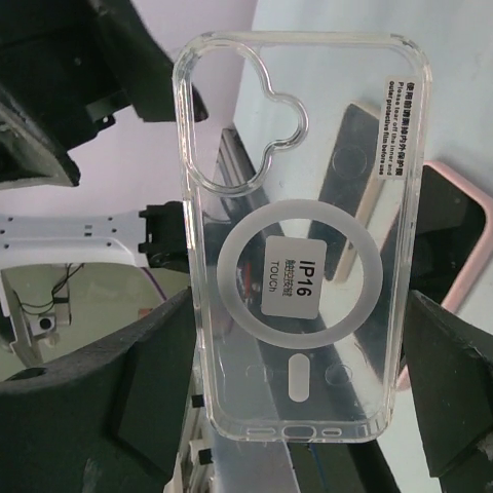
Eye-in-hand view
- width (the case near [299, 341]): 0.072 metres
- the case near [299, 341] major axis length: 0.136 metres
